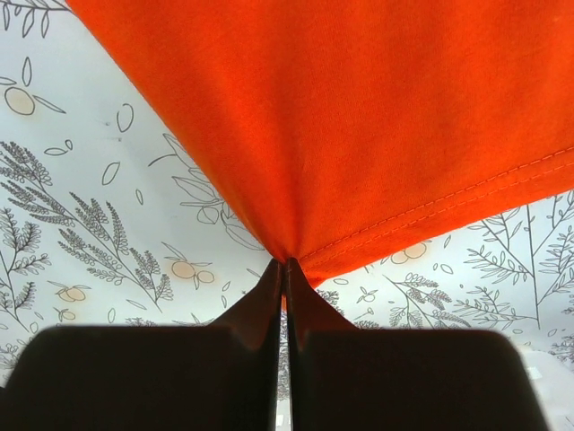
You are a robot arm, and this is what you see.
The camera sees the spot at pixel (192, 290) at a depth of 17.5 cm.
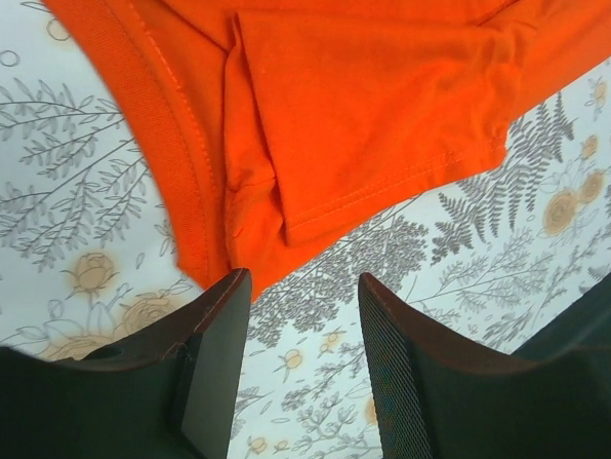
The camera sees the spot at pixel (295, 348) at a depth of 26.3 cm.
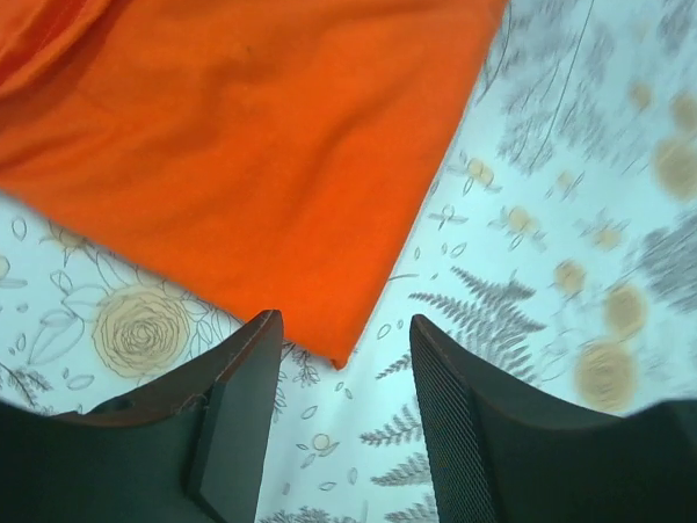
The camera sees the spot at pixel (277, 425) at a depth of 20.2 cm.
